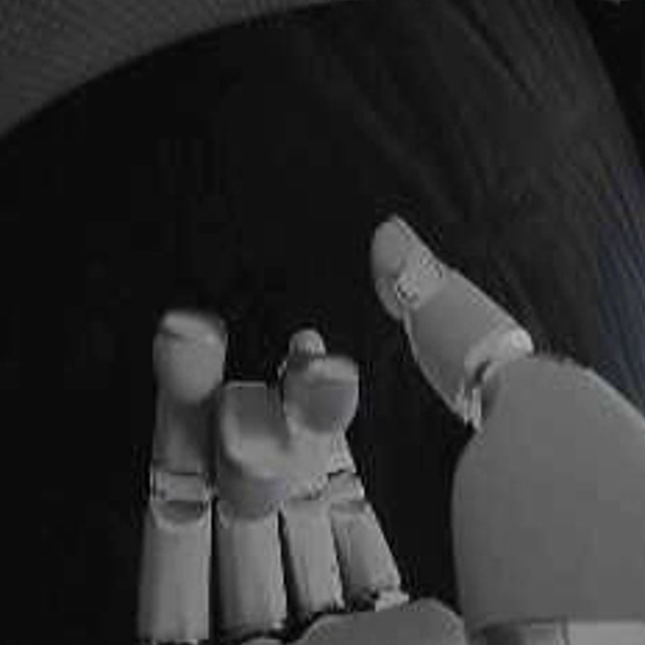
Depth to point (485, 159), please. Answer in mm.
The depth is 1095 mm.
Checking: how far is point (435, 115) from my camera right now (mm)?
Somewhere near 997 mm.
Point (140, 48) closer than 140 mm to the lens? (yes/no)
No.
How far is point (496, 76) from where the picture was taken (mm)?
It's 1206 mm away.
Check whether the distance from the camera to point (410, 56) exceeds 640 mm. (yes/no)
Yes.
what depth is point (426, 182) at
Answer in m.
Around 0.945 m.
